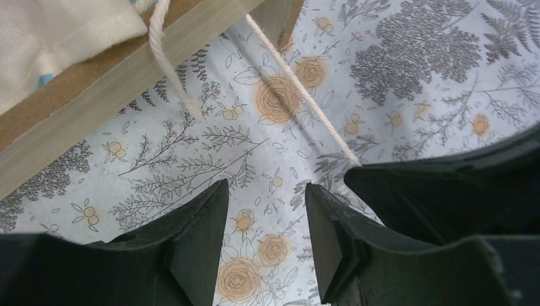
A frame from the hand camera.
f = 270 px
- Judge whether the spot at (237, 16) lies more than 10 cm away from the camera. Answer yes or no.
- yes
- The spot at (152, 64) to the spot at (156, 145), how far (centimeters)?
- 11.3 cm
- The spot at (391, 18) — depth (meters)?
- 0.273 m
